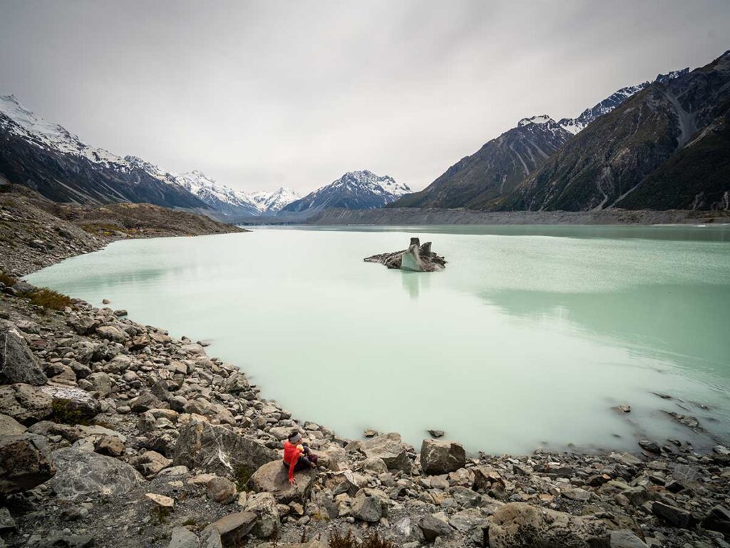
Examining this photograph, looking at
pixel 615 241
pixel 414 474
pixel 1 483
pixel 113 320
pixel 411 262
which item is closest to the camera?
pixel 1 483

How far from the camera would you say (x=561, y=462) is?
23.4 feet

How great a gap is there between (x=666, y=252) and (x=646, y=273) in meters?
20.9

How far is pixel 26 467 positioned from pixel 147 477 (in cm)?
170

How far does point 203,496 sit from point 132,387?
17.7ft

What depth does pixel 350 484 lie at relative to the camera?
5.68 meters

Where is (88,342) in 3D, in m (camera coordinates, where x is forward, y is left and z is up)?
(10.06, 8.22, -2.02)

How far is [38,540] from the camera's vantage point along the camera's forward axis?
366 centimetres

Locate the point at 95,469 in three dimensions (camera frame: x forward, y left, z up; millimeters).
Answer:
(4934, 3926, -2847)

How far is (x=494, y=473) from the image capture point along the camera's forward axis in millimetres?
6223

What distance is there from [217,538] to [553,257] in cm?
4874

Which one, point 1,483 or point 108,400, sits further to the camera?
point 108,400

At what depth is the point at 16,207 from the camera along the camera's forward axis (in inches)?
1741

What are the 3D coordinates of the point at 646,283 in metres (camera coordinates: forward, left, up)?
(26.97, -22.37, -0.77)

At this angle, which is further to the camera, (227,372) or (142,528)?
(227,372)

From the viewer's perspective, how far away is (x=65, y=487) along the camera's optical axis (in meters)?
4.52

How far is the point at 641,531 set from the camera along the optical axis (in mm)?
4809

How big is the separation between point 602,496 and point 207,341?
46.1 ft

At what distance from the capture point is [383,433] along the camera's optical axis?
840 cm

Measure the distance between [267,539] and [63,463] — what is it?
3.13 meters

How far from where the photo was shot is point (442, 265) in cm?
3822

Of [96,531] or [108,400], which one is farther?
[108,400]

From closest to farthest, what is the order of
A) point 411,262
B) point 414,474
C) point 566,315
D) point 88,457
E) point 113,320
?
point 88,457 → point 414,474 → point 113,320 → point 566,315 → point 411,262
